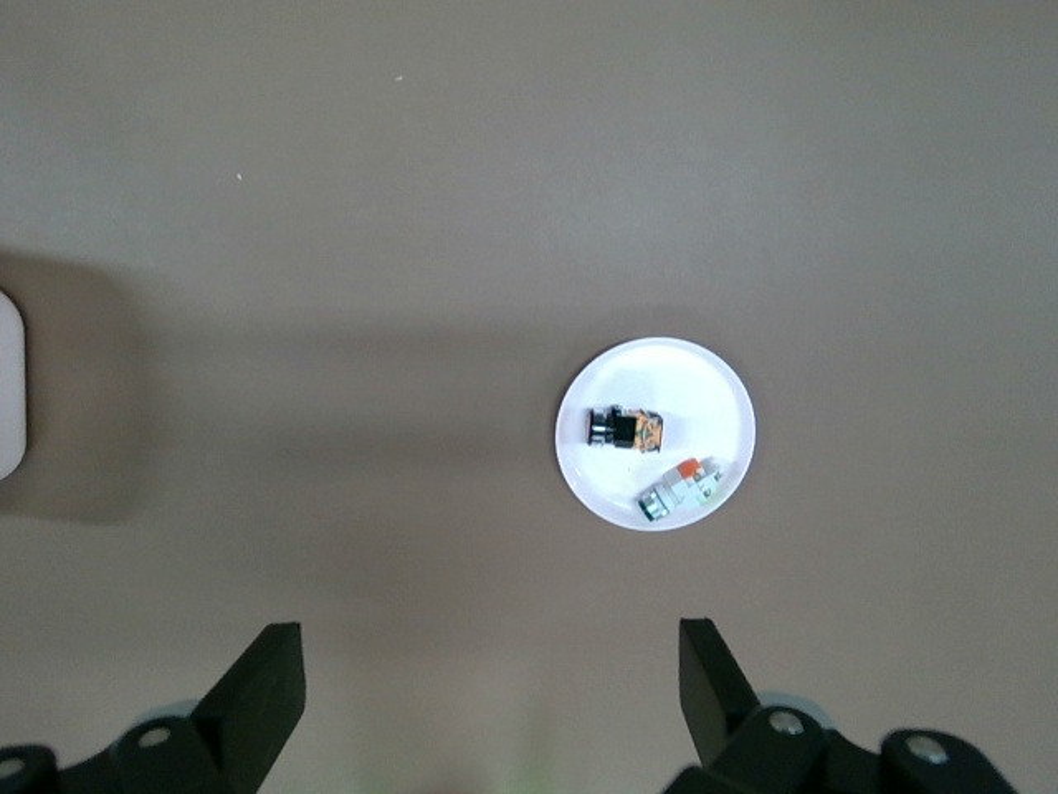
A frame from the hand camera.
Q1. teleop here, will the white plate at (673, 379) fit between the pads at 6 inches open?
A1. No

